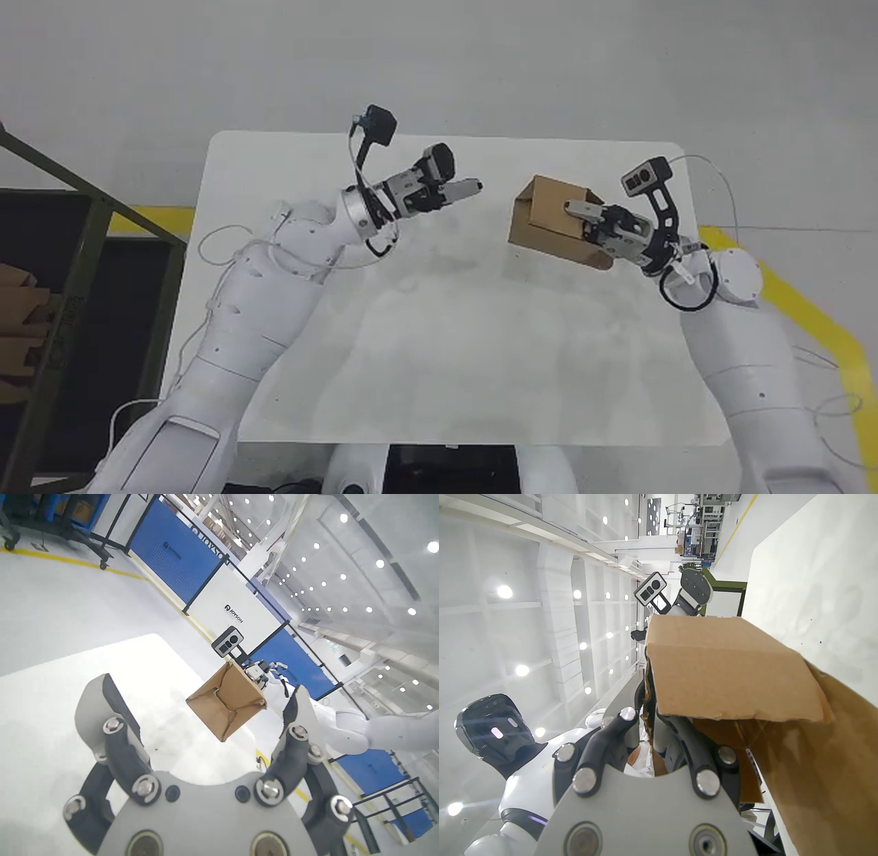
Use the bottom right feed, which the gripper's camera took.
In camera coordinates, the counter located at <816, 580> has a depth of 0.26 meters.
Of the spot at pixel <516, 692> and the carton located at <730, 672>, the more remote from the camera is the spot at pixel <516, 692>.
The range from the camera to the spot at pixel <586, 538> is 3.43 meters.
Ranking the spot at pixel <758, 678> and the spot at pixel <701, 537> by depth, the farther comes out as the spot at pixel <701, 537>.
